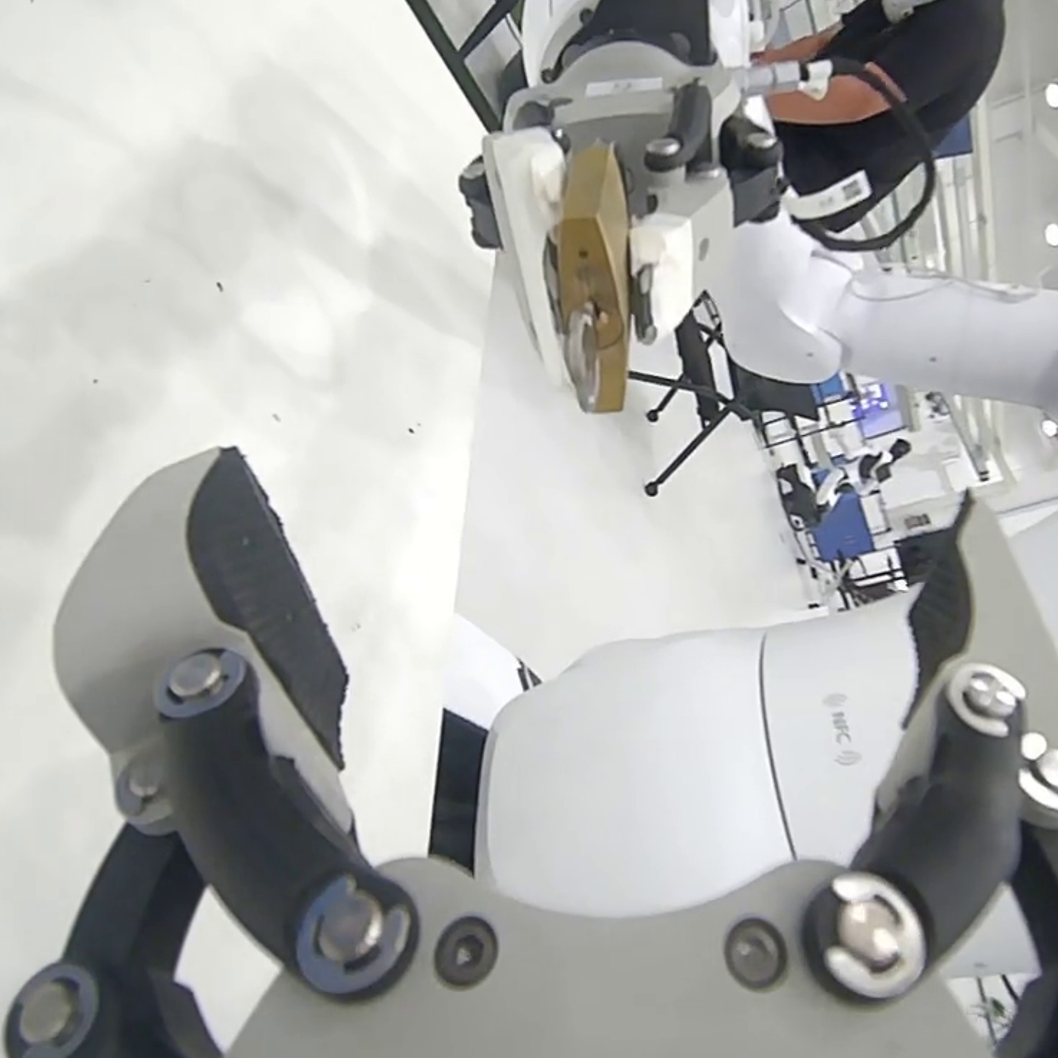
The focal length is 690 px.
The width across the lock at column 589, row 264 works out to 0.014m.
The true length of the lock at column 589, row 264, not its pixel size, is 0.054m.
